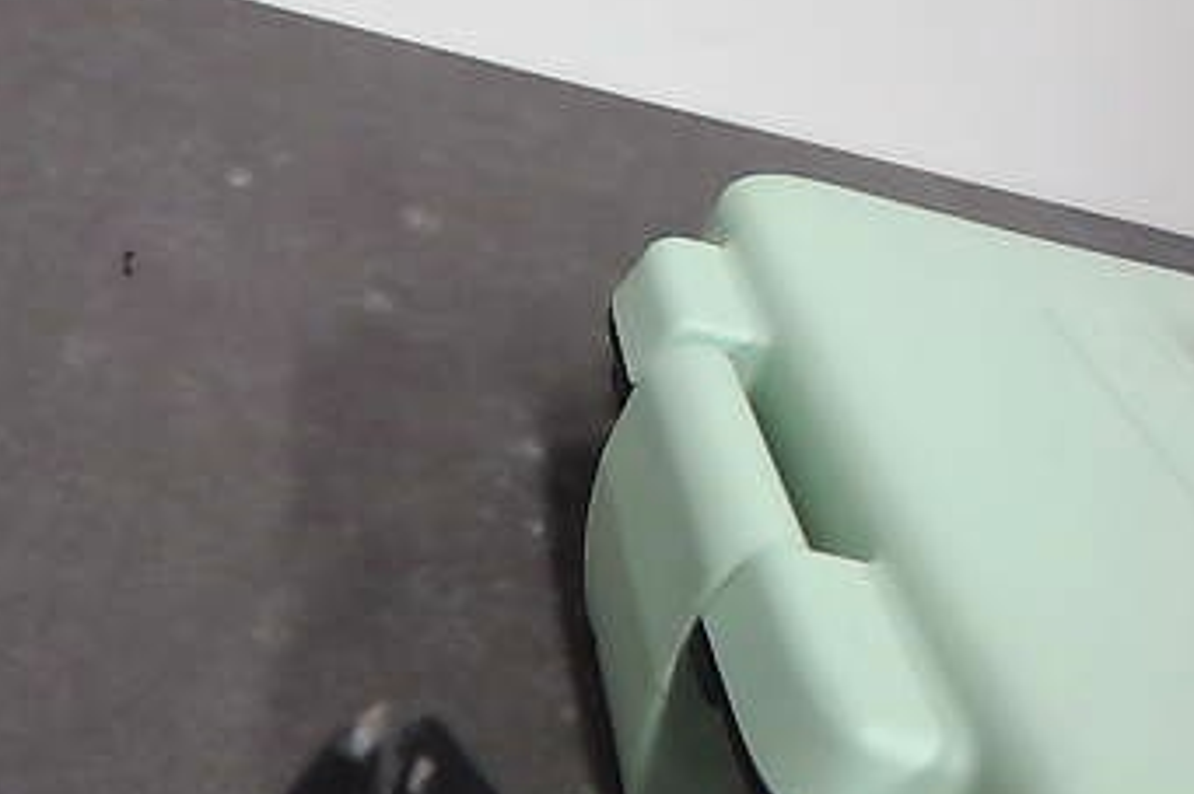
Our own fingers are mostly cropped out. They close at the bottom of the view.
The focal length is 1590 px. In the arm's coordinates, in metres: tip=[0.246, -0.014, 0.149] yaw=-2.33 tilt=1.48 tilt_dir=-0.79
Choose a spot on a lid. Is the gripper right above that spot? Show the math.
Lid: pixel (1160, 662)
Spot straight below the gripper: below the picture
Offset right in the picture ≈ 0.131 m
Offset up in the picture ≈ 0.106 m
Picture right, in the arm's axes = (cos(yaw), sin(yaw)) = (cos(-2.33), sin(-2.33)) = (-0.688, -0.725)
Picture up, in the arm's axes = (-sin(yaw), cos(yaw)) = (0.725, -0.688)
Move = offset right × picture right + offset up × picture up = 0.131 × (-0.688, -0.725) + 0.106 × (0.725, -0.688) = (-0.013, -0.168) m
New position = tip + move = (0.246, -0.014) + (-0.013, -0.168) = (0.233, -0.182) m
Length of the move = √((-0.013)² + (-0.168)²) = 0.169 m
Lined up (within 0.02 m)? 0.169 ≥ 0.02, so no
